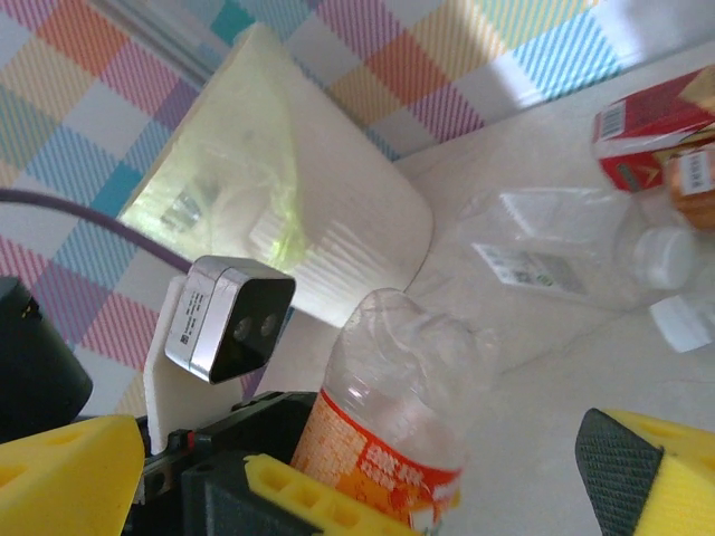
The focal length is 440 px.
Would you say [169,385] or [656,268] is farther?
[656,268]

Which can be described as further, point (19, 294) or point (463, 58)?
point (463, 58)

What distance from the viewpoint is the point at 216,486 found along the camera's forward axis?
0.123 meters

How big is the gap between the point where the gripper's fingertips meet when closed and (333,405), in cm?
6.0

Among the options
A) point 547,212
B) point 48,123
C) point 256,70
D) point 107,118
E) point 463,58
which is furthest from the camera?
point 107,118

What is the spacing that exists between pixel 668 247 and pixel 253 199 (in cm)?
31.9

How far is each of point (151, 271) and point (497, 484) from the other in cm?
56.4

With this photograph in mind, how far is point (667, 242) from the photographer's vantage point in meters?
0.266

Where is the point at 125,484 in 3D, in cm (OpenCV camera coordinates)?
(-4.6, 4.3, 8.8)

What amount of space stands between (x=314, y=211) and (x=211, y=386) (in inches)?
11.04

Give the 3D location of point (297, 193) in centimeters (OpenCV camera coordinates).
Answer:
(-5.2, -7.3, 42.0)

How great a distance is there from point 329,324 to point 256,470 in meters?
0.495

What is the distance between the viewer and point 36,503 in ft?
0.213

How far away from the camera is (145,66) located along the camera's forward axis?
2.237 feet

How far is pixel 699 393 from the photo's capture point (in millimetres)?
264

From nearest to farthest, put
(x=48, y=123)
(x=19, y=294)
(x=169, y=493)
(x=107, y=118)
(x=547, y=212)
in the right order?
(x=169, y=493) < (x=19, y=294) < (x=547, y=212) < (x=48, y=123) < (x=107, y=118)

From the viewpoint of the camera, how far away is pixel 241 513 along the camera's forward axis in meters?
0.119

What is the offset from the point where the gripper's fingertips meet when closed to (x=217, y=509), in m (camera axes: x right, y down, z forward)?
(-0.039, 0.033, 0.030)

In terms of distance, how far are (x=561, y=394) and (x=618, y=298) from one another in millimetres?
82

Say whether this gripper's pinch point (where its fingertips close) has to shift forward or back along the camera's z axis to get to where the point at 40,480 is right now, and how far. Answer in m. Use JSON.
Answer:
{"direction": "back", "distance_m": 0.027}

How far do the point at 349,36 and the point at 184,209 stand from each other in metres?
0.327

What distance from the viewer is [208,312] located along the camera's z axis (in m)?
0.152

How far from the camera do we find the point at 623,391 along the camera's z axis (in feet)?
0.968

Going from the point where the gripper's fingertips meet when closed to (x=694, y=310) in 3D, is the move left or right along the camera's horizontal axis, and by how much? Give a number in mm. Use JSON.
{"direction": "right", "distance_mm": 194}

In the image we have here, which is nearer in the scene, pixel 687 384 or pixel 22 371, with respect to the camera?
pixel 22 371

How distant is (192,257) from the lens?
447 millimetres

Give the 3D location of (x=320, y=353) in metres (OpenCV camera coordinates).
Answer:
(-0.044, 0.116, 0.605)
